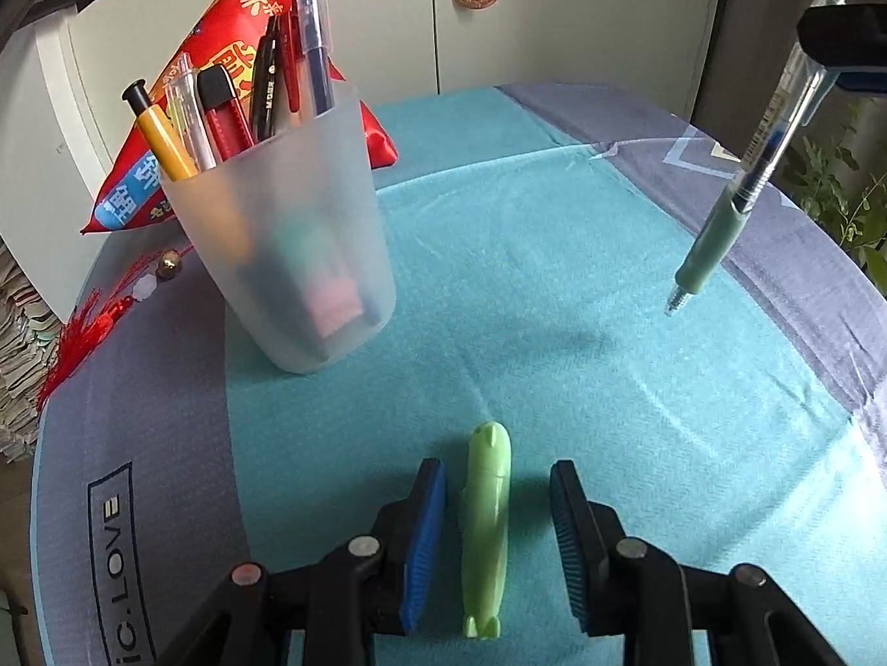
[request] Planning a pinch grasp on the green pen: how wide is it in cm?
[reply] 1.4 cm
[request] Say the depth of the green pen.
a. 21.5 cm
b. 10.8 cm
c. 5.4 cm
[reply] b
[request] Quick one: depth of the table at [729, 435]?
a. 21.3 cm
b. 33.3 cm
c. 13.6 cm
d. 8.7 cm
[reply] c
[request] What distance separates the table from the green pen at [486, 532]?
a. 9.9 cm
b. 5.8 cm
[reply] a
